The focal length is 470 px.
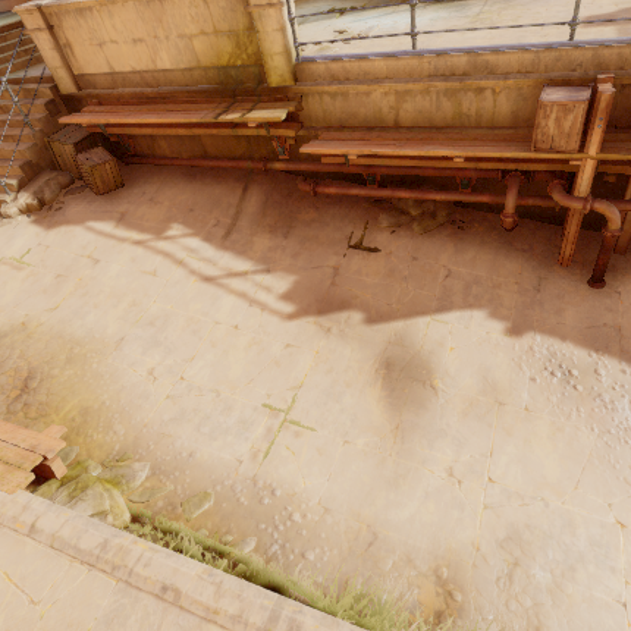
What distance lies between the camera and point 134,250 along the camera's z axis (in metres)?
8.23

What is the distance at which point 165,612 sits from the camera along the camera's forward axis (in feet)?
12.5

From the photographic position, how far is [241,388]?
6.45m

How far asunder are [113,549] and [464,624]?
10.9ft

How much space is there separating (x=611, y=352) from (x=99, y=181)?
918 centimetres

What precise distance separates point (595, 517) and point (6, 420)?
7.16m

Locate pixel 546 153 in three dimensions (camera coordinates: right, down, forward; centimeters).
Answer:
(305, -213, 613)

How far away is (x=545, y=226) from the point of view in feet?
24.7

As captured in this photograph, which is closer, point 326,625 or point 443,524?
point 326,625

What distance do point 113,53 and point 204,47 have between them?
77.8 inches

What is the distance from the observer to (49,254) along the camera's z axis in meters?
8.33

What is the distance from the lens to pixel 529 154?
20.4 feet

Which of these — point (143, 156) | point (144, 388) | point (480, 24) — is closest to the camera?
point (144, 388)

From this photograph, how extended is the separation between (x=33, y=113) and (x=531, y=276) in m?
9.96

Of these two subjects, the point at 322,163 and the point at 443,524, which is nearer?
the point at 443,524

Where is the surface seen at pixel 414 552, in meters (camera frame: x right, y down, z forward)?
(1.04, 2.48, 4.88)

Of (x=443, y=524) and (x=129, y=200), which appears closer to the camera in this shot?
(x=443, y=524)

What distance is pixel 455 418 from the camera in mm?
5954

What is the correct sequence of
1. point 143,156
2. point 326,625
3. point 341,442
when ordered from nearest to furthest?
point 326,625
point 341,442
point 143,156

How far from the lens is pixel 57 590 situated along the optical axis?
409 centimetres

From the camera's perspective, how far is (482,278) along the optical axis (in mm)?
7304

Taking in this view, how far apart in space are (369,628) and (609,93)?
20.7 ft

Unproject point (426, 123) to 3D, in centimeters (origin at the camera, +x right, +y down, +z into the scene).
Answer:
(170, -293, 718)
